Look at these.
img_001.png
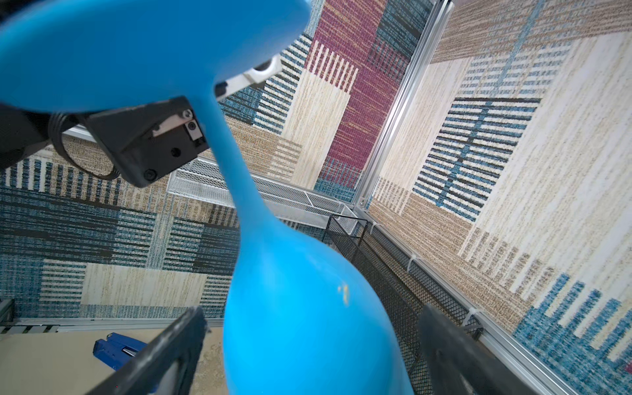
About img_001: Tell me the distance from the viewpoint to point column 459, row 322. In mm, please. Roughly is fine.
368 mm

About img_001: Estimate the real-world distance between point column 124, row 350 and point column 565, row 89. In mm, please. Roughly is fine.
887 mm

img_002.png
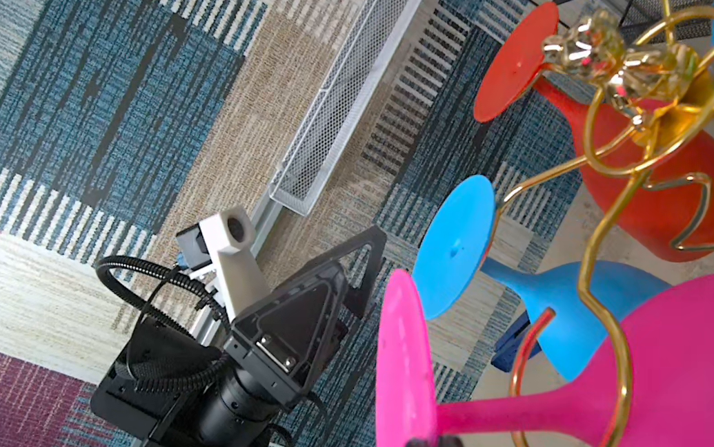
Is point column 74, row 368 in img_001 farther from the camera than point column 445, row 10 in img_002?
no

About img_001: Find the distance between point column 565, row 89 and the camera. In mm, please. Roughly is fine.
338 mm

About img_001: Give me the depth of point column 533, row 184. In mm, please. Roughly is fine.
350 mm

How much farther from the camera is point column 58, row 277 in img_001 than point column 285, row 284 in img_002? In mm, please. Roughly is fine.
157 mm

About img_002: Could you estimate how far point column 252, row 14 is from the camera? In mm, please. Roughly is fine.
639 mm

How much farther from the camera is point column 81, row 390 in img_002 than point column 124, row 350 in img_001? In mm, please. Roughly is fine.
270 mm

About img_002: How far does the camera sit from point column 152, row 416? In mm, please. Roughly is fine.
388 mm

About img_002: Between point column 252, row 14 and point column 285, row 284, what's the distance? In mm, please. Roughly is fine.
436 mm

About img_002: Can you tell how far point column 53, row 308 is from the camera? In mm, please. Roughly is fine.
689 mm

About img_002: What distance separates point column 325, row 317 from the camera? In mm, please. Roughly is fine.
325 mm

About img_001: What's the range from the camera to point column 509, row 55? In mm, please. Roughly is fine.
417 mm

